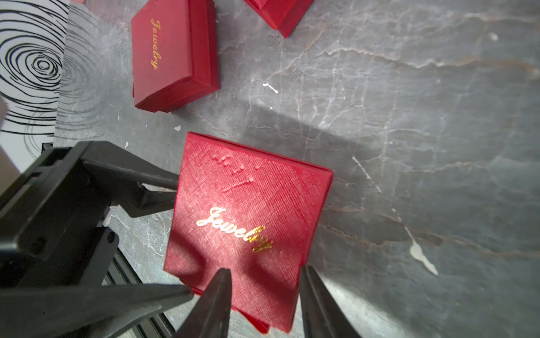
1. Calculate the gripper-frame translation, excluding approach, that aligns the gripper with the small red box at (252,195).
left by 0.7 cm; up by 3.1 cm
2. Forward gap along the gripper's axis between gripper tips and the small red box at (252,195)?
2.1 cm
